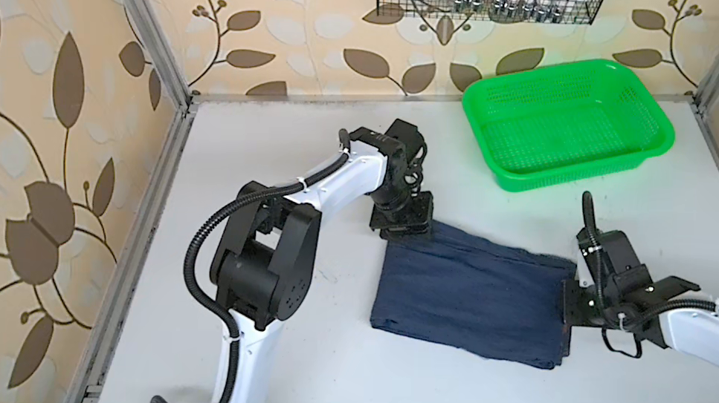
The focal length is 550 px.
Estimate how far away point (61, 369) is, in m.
0.857
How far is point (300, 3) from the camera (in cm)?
107.1
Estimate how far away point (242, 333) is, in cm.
58.8
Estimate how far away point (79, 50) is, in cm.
90.1
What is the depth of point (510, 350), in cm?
85.1
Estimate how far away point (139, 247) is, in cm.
103.7
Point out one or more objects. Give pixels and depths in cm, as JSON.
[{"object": "green perforated plastic basket", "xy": [539, 126], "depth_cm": 117.4}]
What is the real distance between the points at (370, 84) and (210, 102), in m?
0.367
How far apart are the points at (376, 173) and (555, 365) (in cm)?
40.9
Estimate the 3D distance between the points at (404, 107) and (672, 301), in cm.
72.8
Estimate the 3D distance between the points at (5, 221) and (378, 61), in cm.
71.7
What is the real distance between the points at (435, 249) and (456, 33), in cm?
46.0
